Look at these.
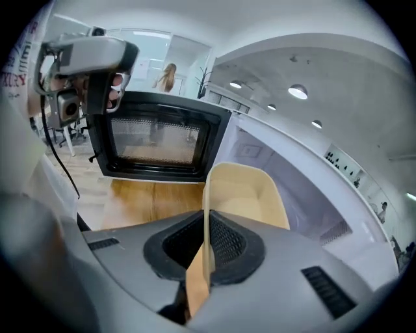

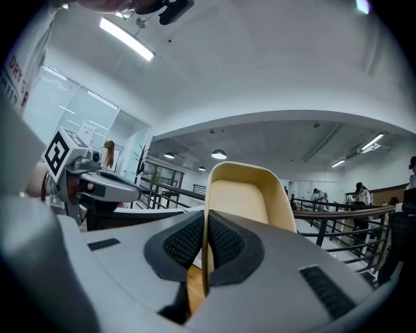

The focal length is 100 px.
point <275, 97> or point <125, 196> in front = point <125, 196>
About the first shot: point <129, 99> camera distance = 14.2 cm
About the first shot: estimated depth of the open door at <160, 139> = 21.6 cm
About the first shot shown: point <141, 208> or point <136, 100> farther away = point <141, 208>
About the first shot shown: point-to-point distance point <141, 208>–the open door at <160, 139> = 17.3 cm
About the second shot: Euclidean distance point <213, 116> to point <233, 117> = 34.4 cm
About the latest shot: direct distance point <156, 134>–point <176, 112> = 76.4 cm
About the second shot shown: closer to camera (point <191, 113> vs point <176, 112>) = point <191, 113>
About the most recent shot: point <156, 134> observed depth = 226.8 cm
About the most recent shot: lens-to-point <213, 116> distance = 145.6 cm
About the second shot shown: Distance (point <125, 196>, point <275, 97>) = 164.4 cm
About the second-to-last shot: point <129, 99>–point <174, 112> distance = 9.8 cm
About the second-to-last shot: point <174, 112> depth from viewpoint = 18.6 cm
